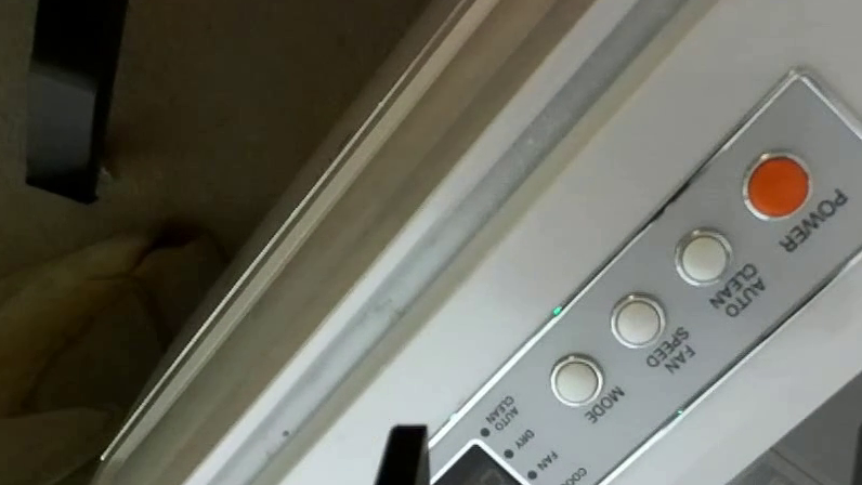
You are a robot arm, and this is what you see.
### If you stood in front of the camera, facing it, which way, left or right, would you turn your head to look straight at the mode button seen at (x=578, y=380)?
Left.

### Looking from the camera, where would a wedge on the orange power button seen at (x=778, y=186) stop it from drifting sideways into the mode button seen at (x=578, y=380), right or left?
Left.

